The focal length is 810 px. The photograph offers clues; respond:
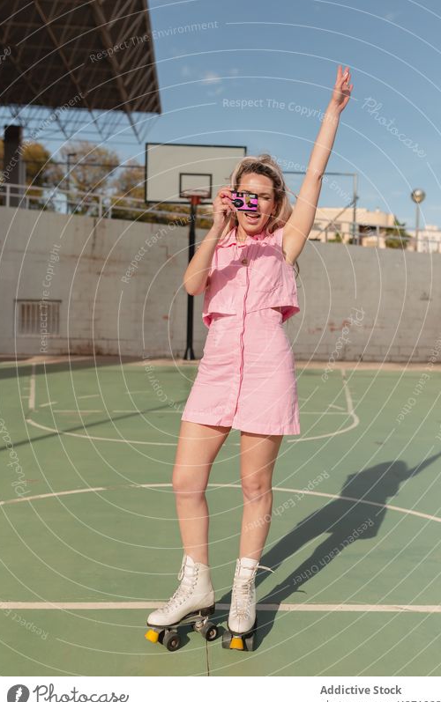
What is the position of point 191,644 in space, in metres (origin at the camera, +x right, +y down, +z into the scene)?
(-0.12, 1.23, 3.41)

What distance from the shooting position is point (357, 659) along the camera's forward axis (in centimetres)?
326

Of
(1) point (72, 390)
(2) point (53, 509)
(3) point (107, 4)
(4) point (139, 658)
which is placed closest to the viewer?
(4) point (139, 658)

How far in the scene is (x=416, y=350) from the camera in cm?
2307

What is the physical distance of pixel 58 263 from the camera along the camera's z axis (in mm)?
20475

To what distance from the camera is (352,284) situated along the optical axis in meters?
22.5

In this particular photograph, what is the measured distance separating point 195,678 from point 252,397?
109 centimetres

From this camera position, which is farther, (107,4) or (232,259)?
(107,4)

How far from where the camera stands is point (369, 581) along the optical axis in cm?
425

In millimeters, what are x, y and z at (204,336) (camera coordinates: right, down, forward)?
(-436, -378, 21657)

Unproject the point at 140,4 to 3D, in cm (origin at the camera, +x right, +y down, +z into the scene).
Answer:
(-211, -917, 2137)

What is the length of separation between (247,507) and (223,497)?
2701 millimetres

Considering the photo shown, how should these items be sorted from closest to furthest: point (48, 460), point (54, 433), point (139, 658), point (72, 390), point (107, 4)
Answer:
point (139, 658) < point (48, 460) < point (54, 433) < point (72, 390) < point (107, 4)

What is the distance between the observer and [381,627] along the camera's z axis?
142 inches

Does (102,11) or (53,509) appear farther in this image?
(102,11)

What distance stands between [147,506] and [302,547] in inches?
54.8

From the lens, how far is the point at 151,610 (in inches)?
149

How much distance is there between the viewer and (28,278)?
20.1 meters

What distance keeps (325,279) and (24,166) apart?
37.8ft

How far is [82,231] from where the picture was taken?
2084cm

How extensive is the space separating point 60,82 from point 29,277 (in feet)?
31.4

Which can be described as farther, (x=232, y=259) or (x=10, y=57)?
(x=10, y=57)

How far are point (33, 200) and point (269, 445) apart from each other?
93.4 feet
